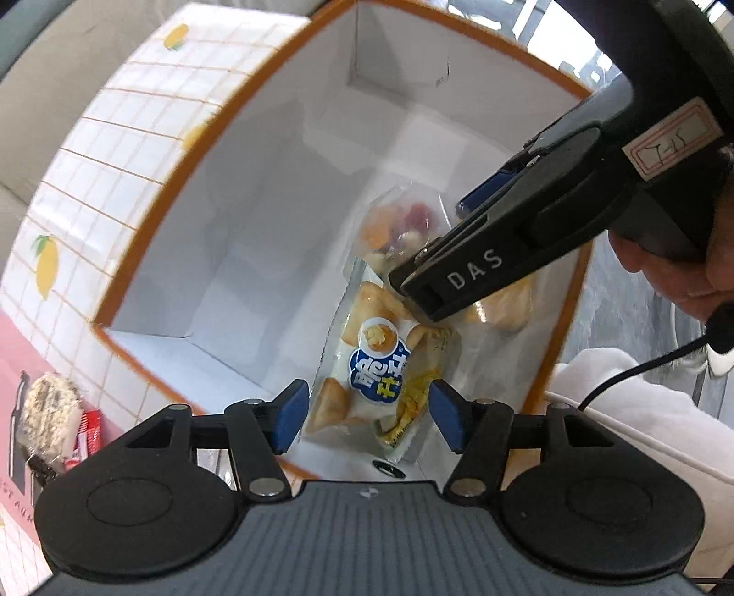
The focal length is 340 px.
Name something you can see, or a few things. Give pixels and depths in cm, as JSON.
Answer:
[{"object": "lemon-print tablecloth", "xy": [92, 160], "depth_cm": 24.6}, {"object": "blue-labelled cracker packet", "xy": [376, 361], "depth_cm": 15.8}]

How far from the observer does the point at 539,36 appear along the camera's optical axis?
1.01 meters

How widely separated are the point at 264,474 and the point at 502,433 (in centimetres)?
5.9

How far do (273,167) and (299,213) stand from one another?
0.135ft

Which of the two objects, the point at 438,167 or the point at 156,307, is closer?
the point at 156,307

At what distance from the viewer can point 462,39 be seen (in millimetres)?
196

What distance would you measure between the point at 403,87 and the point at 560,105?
0.438ft

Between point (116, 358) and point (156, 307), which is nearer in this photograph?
point (156, 307)

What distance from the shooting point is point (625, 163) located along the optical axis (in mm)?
69

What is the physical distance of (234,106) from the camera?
15.3 cm

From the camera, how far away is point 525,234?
0.10 m

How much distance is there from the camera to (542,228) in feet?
0.30

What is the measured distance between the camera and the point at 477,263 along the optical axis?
0.362 ft

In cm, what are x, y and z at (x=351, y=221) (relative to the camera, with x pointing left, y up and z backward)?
(1.3, 6.0, -23.5)

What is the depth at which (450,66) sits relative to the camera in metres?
0.23

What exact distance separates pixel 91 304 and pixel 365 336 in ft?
0.82

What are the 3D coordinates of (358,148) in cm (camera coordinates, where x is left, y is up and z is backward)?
(0.8, 12.0, -24.1)
